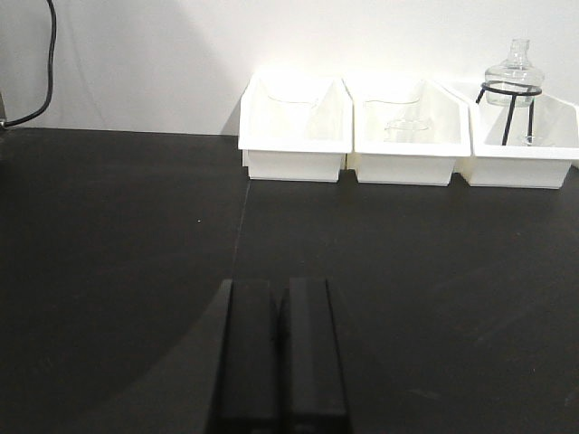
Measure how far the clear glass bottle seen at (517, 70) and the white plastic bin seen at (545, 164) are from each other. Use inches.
5.3
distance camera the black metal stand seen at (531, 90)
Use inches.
24.4
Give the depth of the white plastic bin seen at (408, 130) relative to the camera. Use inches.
26.8
